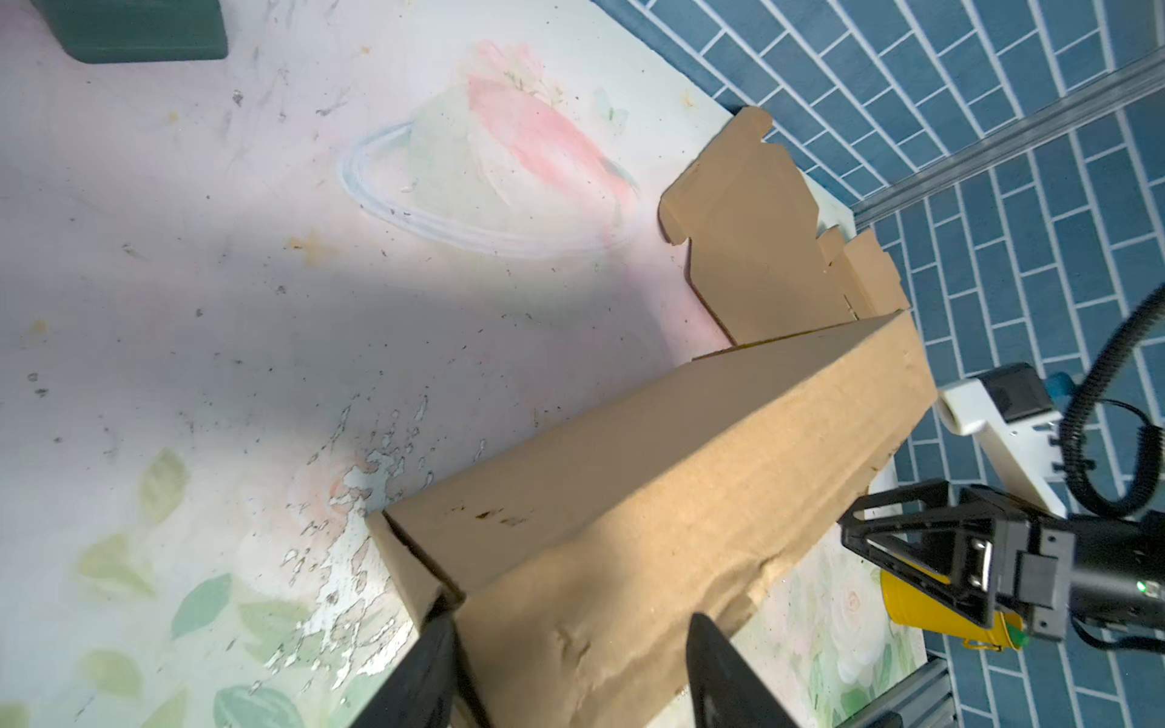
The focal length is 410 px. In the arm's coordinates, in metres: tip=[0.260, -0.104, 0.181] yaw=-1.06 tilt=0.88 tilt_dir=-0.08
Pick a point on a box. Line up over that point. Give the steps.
Box: pixel (645, 517)
Spot straight below the gripper: (546, 627)
Error right in the picture ≈ 0.035 m
Error up in the picture ≈ 0.023 m
Picture right, in the arm's axes = (cos(yaw), sin(yaw)) = (cos(-1.06), sin(-1.06)) = (0.489, -0.872)
Picture up, in the arm's axes = (-sin(yaw), cos(yaw)) = (0.872, 0.489)
Move = error right × picture right + error up × picture up = 0.035 × (0.489, -0.872) + 0.023 × (0.872, 0.489) = (0.037, -0.019) m
Target = tip + move = (0.260, -0.104) + (0.037, -0.019) = (0.297, -0.123) m
Distance to move = √(0.037² + (-0.019)²) = 0.042 m
Lined up to begin with (within 0.02 m)? 0.042 ≥ 0.02, so no
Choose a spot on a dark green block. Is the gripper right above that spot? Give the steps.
Dark green block: pixel (107, 31)
Spot straight below the gripper: (546, 627)
Error right in the picture ≈ -0.148 m
Error up in the picture ≈ 0.232 m
Picture right, in the arm's axes = (cos(yaw), sin(yaw)) = (cos(-1.06), sin(-1.06)) = (0.489, -0.872)
Picture up, in the arm's axes = (-sin(yaw), cos(yaw)) = (0.872, 0.489)
Move = error right × picture right + error up × picture up = -0.148 × (0.489, -0.872) + 0.232 × (0.872, 0.489) = (0.130, 0.243) m
Target = tip + move = (0.260, -0.104) + (0.130, 0.243) = (0.390, 0.139) m
Distance to move = √(0.130² + 0.243²) = 0.276 m
Lined up (within 0.02 m)? 0.276 ≥ 0.02, so no
